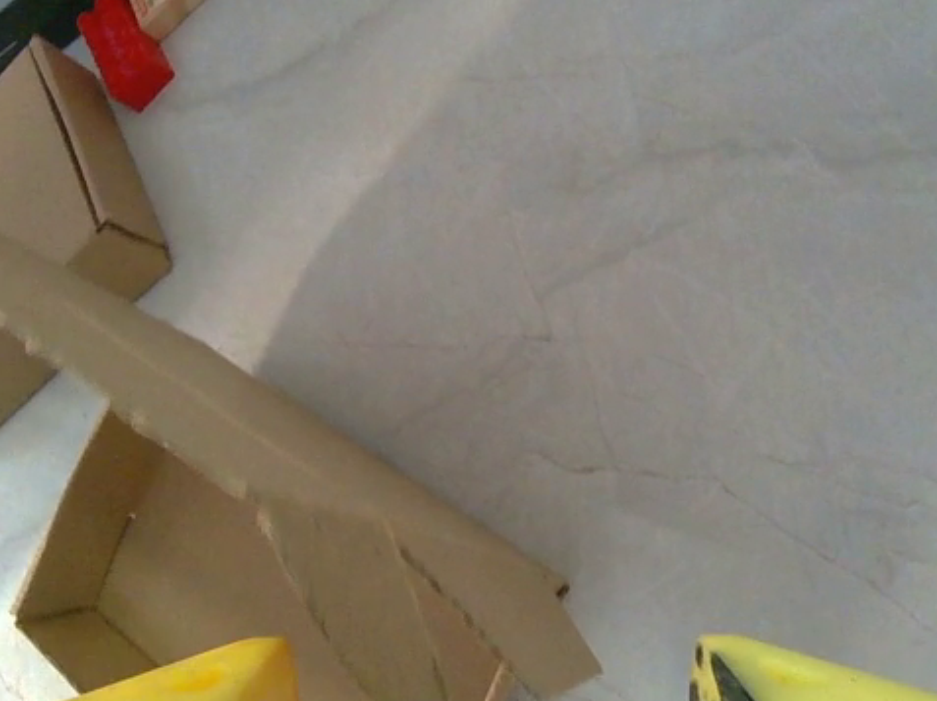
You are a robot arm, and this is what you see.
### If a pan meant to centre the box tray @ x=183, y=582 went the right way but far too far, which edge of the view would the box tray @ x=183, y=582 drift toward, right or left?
right

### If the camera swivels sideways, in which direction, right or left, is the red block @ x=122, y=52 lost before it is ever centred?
right

